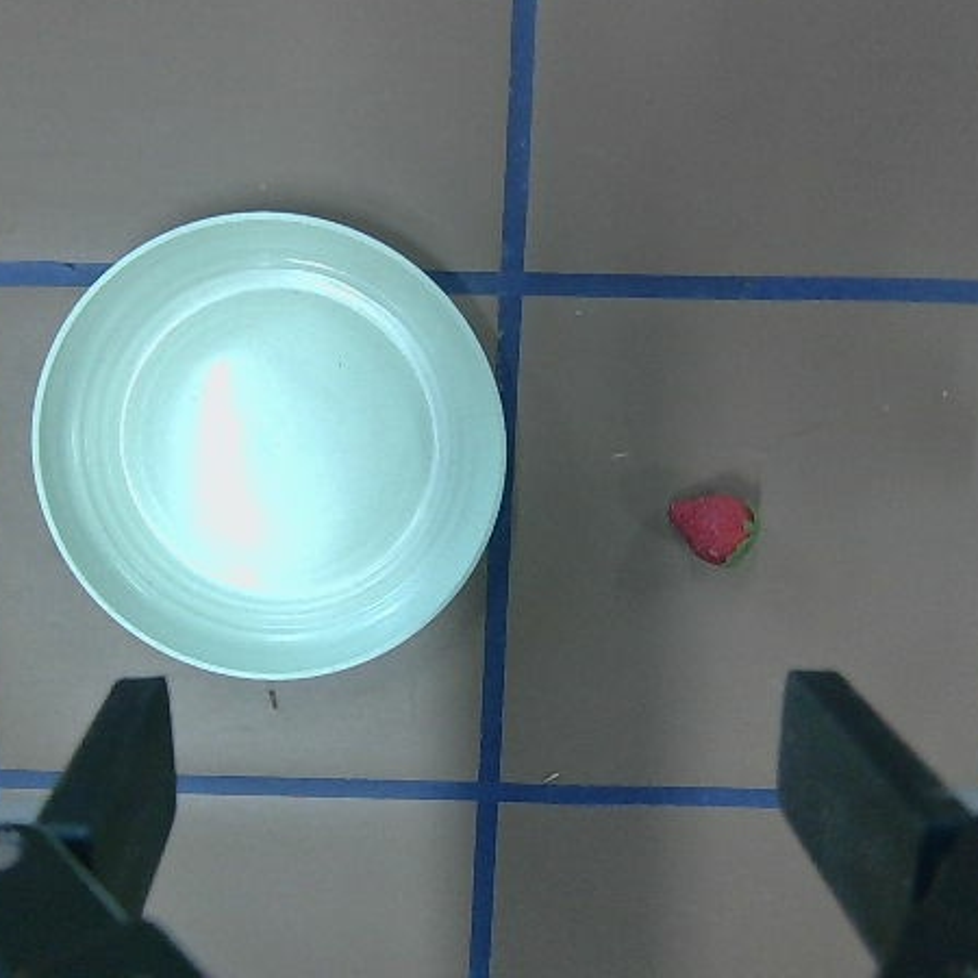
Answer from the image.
If the arm's fingers were set just wide enough for the strawberry located at [716, 522], would they be too wide for the plate located at [270, 429]?
no
Would recording the width of the plate located at [270, 429] in place of the width of the strawberry located at [716, 522] underestimate or overestimate the true width of the strawberry located at [716, 522]?
overestimate
If this photo were printed and then turned round through a full circle, which side would the strawberry located at [716, 522] be on, left or right?
right
